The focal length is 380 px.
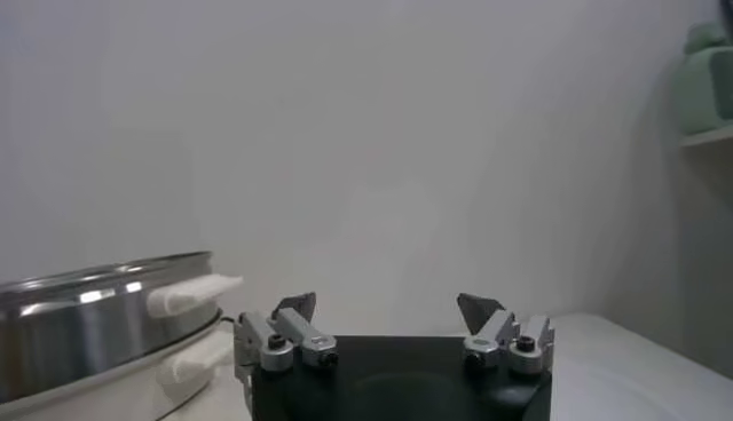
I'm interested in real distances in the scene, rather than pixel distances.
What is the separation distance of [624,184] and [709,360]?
35.4cm

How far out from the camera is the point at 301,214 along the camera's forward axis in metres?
0.687

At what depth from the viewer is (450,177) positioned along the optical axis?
0.680 metres

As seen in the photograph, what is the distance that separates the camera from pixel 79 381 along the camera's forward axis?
0.874ft

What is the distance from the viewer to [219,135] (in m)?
0.689

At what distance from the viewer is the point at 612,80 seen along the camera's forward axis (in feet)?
2.209

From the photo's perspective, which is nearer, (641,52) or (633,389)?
(633,389)

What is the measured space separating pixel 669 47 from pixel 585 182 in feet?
0.936

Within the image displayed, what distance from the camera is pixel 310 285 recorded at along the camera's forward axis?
687mm

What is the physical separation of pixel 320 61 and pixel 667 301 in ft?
2.518

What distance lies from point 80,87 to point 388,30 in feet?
1.916

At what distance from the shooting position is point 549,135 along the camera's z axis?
0.676 meters

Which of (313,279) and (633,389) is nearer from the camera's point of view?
(633,389)

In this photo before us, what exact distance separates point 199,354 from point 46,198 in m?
0.613

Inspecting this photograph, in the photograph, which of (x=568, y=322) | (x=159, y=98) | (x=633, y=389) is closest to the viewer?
(x=633, y=389)

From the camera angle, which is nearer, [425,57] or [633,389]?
[633,389]

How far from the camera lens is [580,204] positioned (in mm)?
676

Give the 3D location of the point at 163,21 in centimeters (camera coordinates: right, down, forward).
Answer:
(-38.5, -35.5, 69.0)

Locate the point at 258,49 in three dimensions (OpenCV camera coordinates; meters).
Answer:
(-0.207, -0.298, 0.685)

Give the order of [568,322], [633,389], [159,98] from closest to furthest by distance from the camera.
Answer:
[633,389], [568,322], [159,98]

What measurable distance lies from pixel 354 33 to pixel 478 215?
40.0 cm

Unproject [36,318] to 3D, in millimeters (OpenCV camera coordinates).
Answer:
(-232, 74, 258)

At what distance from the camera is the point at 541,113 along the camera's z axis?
0.676 m
